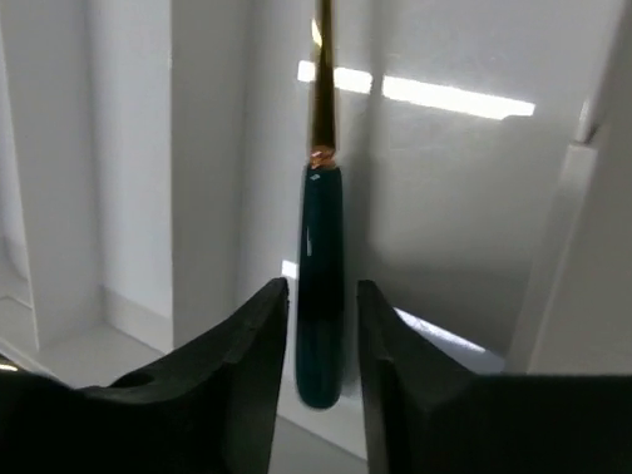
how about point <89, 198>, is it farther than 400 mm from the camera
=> no
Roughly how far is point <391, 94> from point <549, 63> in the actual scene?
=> approx. 40 mm
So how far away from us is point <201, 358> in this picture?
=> approx. 87 mm
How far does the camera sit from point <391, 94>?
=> approx. 130 mm
